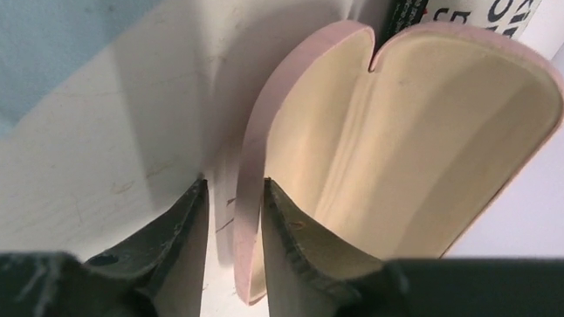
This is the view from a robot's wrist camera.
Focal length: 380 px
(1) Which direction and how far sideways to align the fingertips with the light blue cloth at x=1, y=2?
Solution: Roughly 4.3 centimetres left for the light blue cloth at x=1, y=2.
